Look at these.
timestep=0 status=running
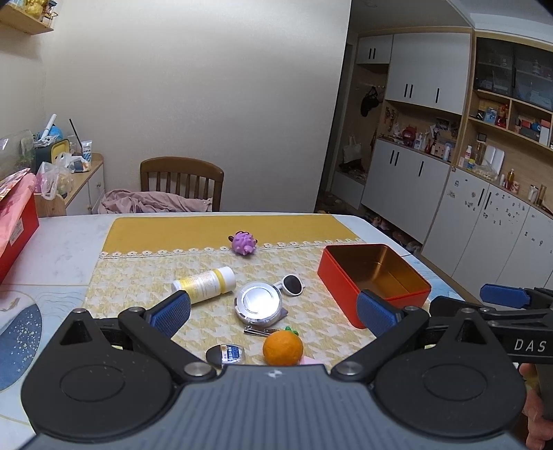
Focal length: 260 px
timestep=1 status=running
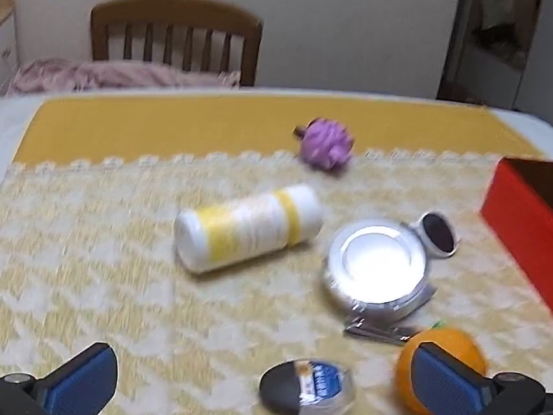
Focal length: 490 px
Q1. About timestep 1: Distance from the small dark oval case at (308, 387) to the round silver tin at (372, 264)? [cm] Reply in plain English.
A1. Estimated: 10.5 cm.

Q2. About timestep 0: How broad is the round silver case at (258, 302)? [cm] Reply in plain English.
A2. About 7.6 cm across.

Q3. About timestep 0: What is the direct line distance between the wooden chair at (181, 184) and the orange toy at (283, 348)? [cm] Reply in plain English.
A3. Just about 113.2 cm.

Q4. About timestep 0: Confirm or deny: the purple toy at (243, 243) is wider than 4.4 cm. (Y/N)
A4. Y

